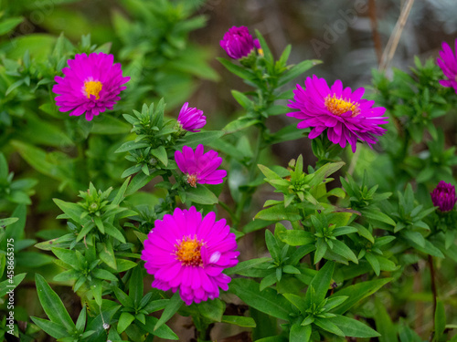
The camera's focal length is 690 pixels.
(1) What's the grasp width for the green leaf at x=260, y=298?
Solution: Roughly 0.8 cm.
(2) Length of the straight line joining the green leaf at x=260, y=298 and the green stem at x=249, y=176?
Solution: Roughly 5.8 cm.
(3) Next: overall length of the purple flower at x=337, y=112.
Solution: Roughly 3.3 cm.
